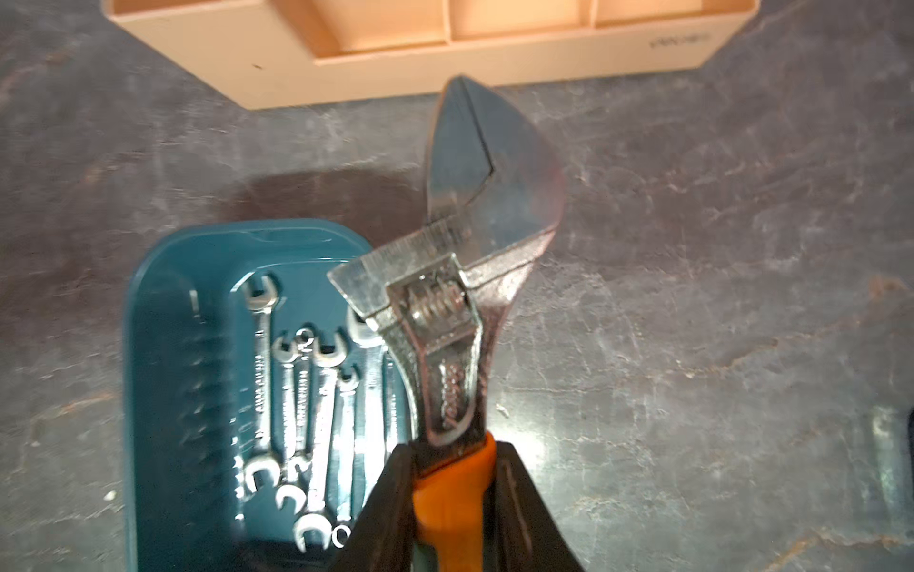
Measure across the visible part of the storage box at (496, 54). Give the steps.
Physical span ≈ 33.0 cm
Edges: (164, 54), (711, 54)
Span in pixels = 711 - 164 = 547 px
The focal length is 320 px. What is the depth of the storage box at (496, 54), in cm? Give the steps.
Distance from the camera = focal length × physical span / span in pixels = 320 × 33.0 / 547 = 19.3 cm
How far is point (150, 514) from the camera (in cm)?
19.3
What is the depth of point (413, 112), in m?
0.239
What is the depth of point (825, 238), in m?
0.208
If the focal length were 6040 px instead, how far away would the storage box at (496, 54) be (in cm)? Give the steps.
Distance from the camera = focal length × physical span / span in pixels = 6040 × 33.0 / 547 = 364.4 cm
